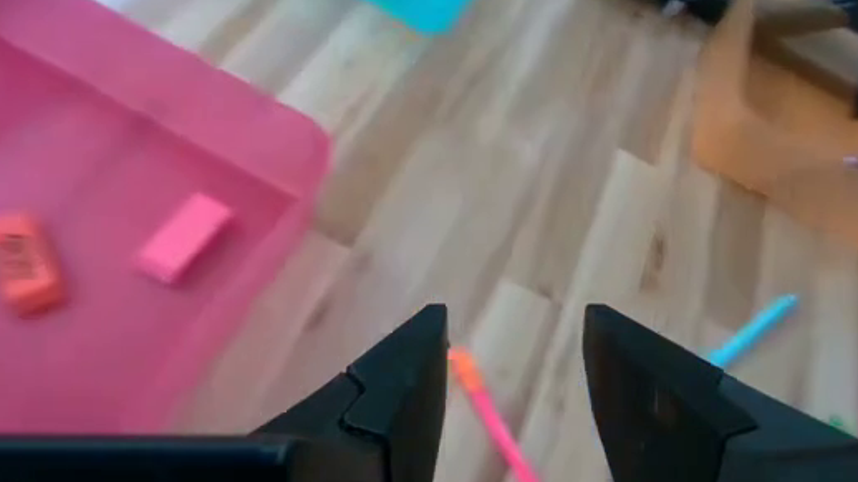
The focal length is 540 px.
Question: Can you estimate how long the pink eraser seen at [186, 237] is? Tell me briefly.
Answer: Roughly 2.0 inches at its longest.

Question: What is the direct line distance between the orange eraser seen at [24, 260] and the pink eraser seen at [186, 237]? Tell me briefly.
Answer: 2.9 inches

